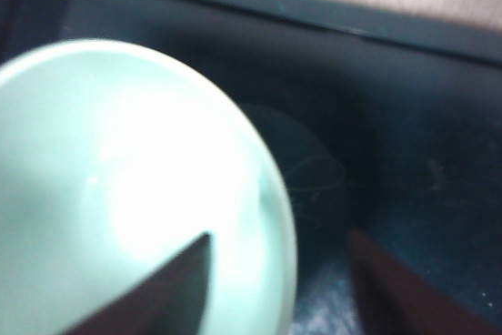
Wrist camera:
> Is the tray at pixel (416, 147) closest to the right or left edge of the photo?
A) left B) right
B
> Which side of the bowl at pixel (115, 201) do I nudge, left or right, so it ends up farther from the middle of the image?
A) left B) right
B
